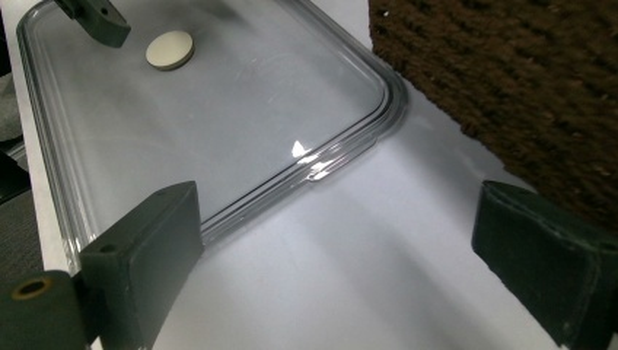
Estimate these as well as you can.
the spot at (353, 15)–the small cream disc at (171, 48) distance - 13.1 centimetres.
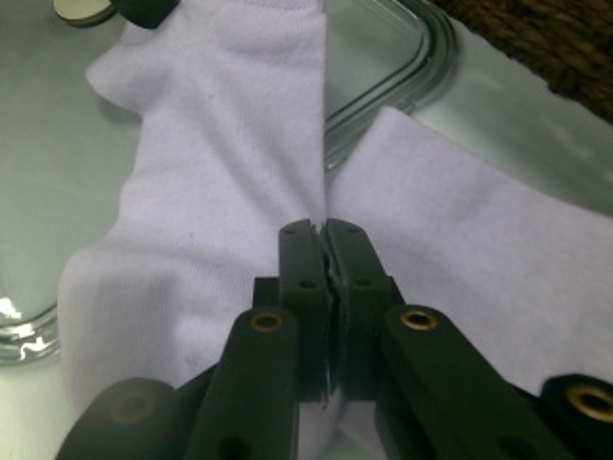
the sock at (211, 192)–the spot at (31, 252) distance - 7.9 centimetres.
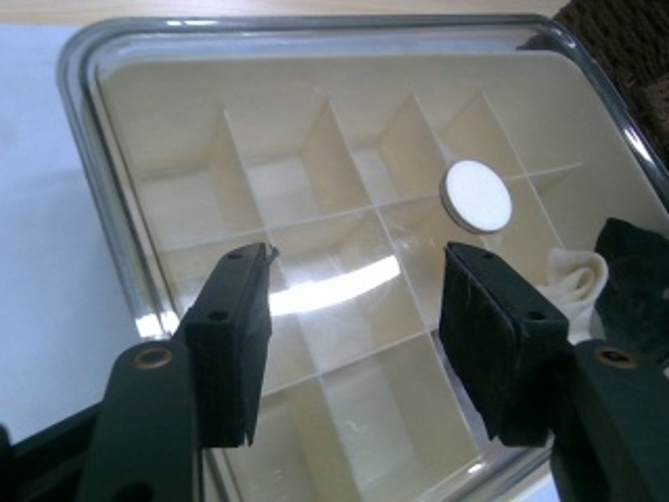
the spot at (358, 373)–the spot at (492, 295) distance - 16.5 centimetres.
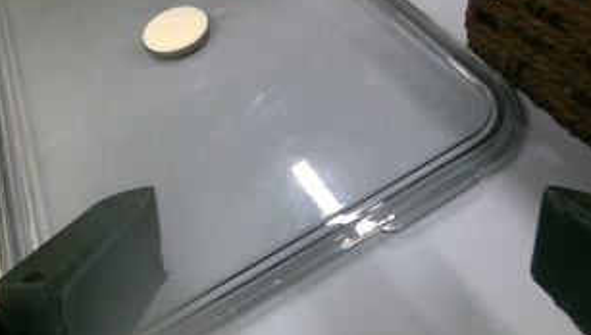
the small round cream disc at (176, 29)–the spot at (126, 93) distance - 4.2 centimetres.
